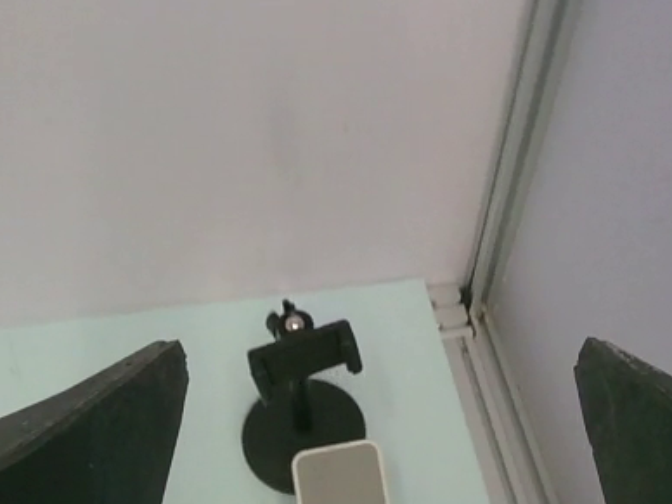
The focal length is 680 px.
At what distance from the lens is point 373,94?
555 mm

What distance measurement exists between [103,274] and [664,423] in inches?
24.62

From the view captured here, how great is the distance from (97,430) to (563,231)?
1.650ft

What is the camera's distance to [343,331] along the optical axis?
1.516 feet

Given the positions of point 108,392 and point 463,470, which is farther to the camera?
point 463,470

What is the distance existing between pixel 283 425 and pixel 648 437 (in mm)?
535

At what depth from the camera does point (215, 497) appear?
0.577 metres

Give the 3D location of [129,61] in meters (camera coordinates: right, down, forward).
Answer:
(-0.149, -0.138, 0.508)

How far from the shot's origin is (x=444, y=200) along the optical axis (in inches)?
25.82

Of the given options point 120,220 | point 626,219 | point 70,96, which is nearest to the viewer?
point 626,219

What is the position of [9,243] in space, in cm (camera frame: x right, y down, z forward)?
(-28.8, -0.7, 61.9)

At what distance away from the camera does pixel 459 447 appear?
0.607m

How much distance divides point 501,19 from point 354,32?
4.53 inches

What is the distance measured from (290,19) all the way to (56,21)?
0.159m

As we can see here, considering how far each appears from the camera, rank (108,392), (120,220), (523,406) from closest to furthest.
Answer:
(108,392), (120,220), (523,406)

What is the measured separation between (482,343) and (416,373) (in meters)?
0.099

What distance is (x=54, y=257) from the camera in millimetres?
639

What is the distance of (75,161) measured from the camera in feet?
1.852

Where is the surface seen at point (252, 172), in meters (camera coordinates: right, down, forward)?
(-0.072, -0.068, 0.598)

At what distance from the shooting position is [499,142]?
23.85 inches

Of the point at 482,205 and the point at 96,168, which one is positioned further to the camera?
the point at 482,205

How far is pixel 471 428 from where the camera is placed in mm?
644

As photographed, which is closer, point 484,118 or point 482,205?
point 484,118
